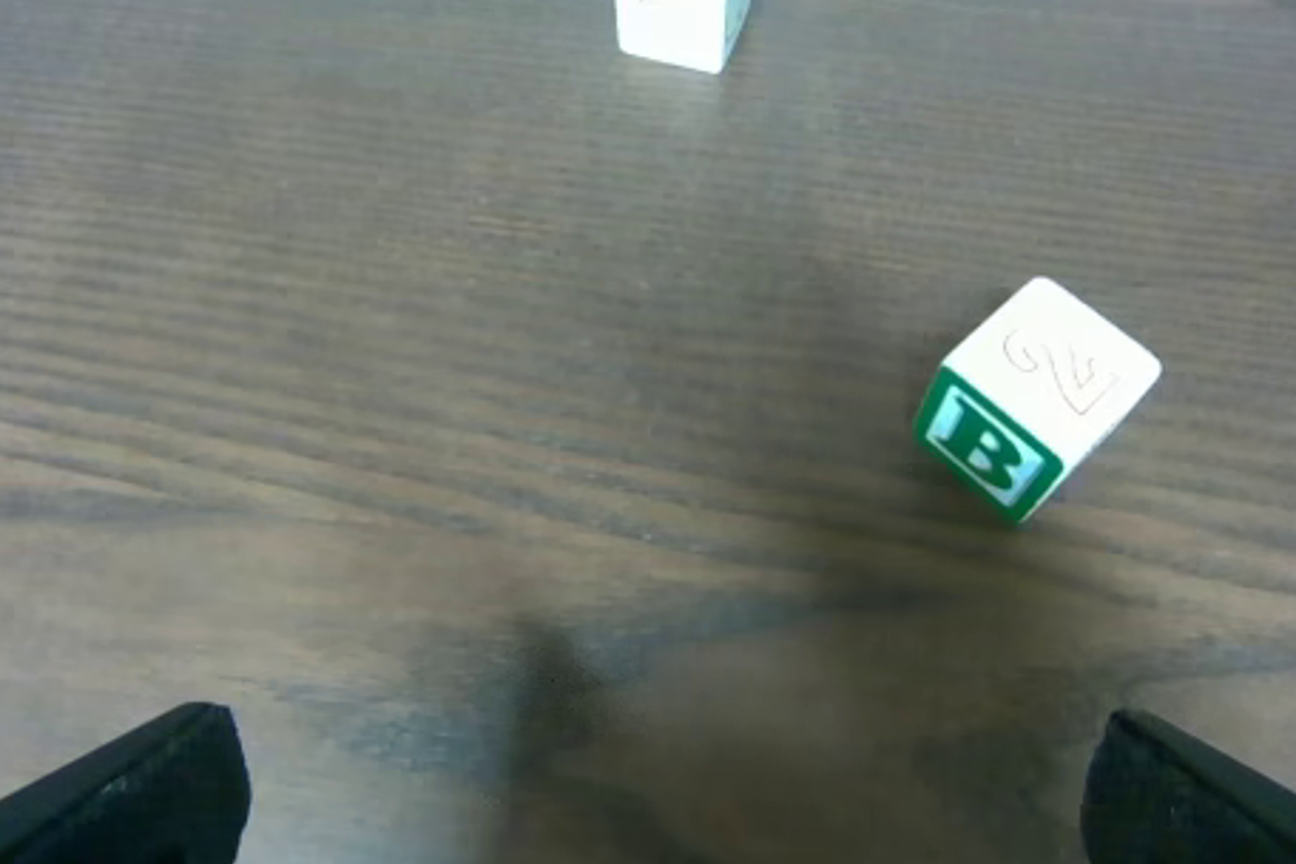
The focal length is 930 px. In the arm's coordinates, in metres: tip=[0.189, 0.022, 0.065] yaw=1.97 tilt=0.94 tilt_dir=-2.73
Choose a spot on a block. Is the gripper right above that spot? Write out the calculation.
Block: at (1053, 373)
Spot straight below the gripper: (655, 826)
Gap right in the image ≈ 0.073 m
Gap up in the image ≈ 0.076 m
Image right, in the arm's axes = (cos(yaw), sin(yaw)) = (cos(1.97), sin(1.97)) = (-0.389, 0.921)
Image up, in the arm's axes = (-sin(yaw), cos(yaw)) = (-0.921, -0.389)
Move = gap right * image right + gap up * image up = 0.073 * (-0.389, 0.921) + 0.076 * (-0.921, -0.389) = (-0.098, 0.038) m
Target = tip + move = (0.189, 0.022) + (-0.098, 0.038) = (0.091, 0.060) m
Distance to move = sqrt((-0.098)^2 + 0.038^2) = 0.105 m
Lined up (within 0.02 m)? 0.105 >= 0.02, so no
